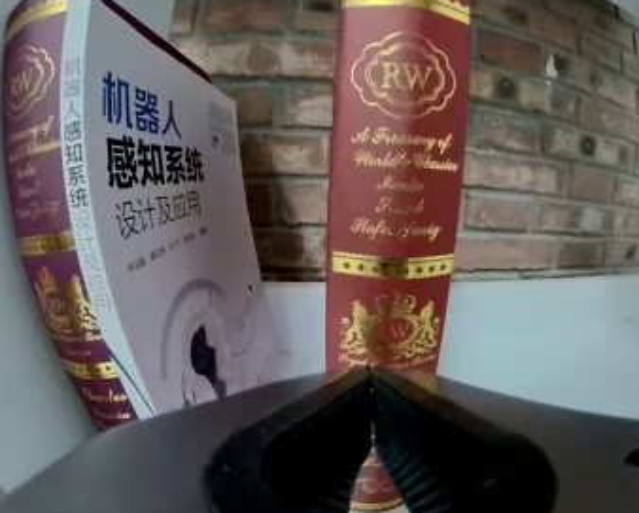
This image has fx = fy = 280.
brick wall (x, y):
[554, 135]
white-covered book (x, y):
[146, 211]
